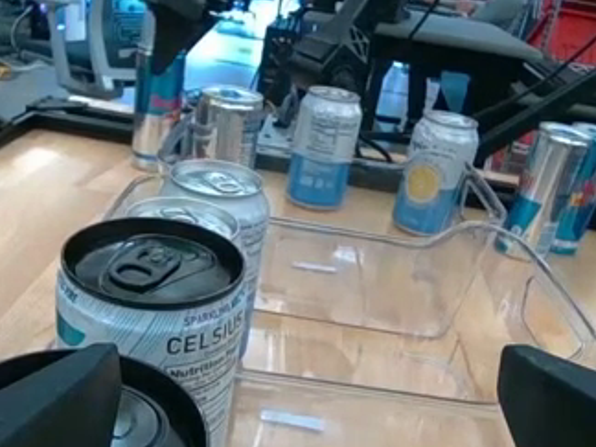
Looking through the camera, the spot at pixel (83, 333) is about 160 mm away.
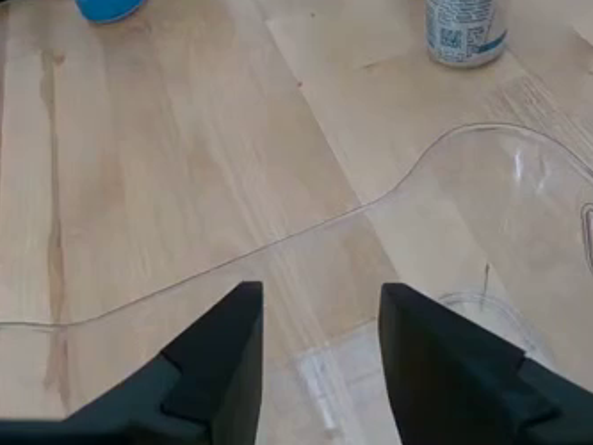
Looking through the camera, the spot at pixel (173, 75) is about 455 mm away.
